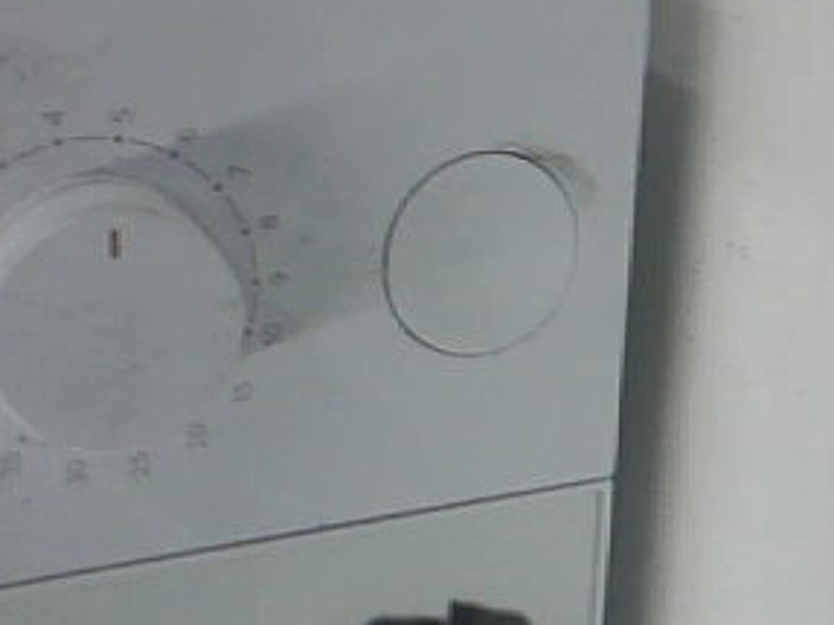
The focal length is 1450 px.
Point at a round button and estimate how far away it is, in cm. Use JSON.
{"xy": [480, 239], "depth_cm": 23.4}
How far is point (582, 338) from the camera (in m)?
0.249
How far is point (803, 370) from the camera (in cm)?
23.5
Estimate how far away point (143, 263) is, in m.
0.197
